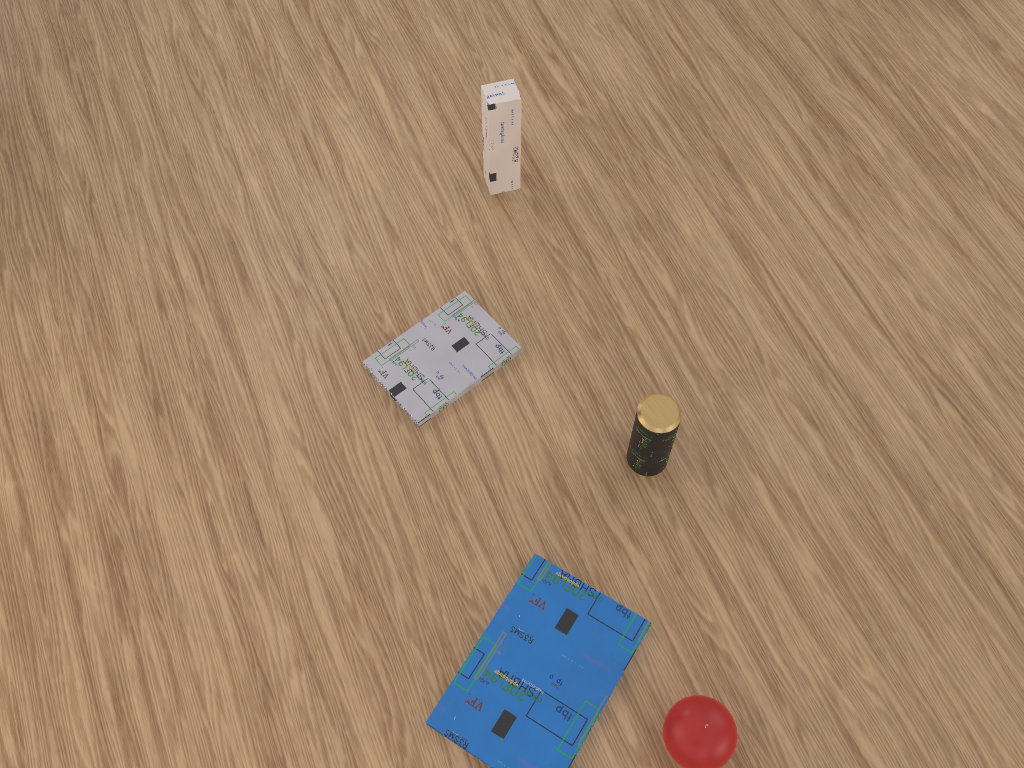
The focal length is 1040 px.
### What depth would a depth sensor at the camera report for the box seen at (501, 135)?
1.45 meters.

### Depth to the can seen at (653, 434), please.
1.22 meters.

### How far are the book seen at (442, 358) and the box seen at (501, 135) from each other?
0.33 meters.

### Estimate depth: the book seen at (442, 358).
1.40 meters.

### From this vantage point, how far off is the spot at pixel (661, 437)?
1.23 meters.

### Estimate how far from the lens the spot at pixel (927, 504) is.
1.31 meters.

